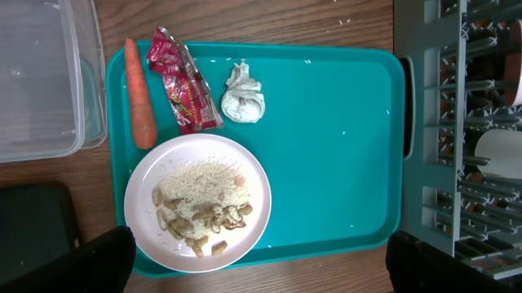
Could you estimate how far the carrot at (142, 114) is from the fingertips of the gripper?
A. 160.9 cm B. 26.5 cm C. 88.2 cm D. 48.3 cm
B.
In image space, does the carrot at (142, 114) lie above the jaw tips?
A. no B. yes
B.
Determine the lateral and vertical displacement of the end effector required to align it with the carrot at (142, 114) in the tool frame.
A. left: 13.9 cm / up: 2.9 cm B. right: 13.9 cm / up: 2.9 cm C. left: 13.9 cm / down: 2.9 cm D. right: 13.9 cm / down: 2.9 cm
C.
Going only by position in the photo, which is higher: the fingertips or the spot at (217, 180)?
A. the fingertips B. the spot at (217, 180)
B.
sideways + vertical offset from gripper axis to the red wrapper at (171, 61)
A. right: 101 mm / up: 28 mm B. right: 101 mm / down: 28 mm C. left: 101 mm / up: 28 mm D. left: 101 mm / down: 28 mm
C.
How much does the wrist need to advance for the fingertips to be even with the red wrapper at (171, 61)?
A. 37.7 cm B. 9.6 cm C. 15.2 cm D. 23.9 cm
D.
